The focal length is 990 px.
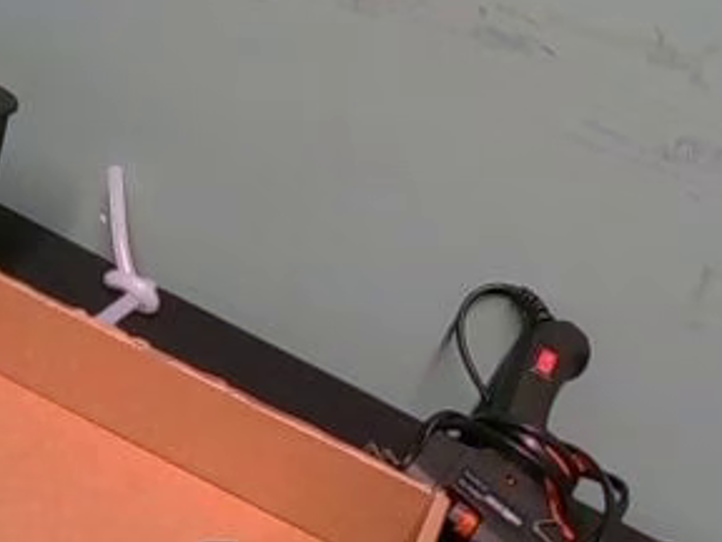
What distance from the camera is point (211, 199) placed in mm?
445

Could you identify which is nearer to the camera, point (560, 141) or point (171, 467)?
point (171, 467)

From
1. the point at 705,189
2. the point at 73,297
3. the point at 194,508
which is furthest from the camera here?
the point at 73,297

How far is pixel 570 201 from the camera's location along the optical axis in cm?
39.0

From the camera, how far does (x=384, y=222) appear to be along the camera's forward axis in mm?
420

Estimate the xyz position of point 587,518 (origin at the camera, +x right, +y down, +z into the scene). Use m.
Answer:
(0.088, 0.096, 0.379)

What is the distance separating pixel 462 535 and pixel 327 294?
139mm

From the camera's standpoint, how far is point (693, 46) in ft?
1.17

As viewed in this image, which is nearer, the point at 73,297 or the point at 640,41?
the point at 640,41

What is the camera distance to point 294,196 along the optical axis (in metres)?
0.43

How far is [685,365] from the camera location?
397mm

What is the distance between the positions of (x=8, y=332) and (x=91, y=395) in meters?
0.04

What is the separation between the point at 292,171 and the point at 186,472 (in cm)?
13.9

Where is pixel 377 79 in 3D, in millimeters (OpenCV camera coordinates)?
(7, -78, 401)

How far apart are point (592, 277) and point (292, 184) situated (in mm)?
134

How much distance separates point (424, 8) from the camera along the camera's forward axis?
385 mm

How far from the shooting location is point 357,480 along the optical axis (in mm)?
336

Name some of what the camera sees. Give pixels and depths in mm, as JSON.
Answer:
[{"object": "black glue gun", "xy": [537, 390], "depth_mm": 370}]
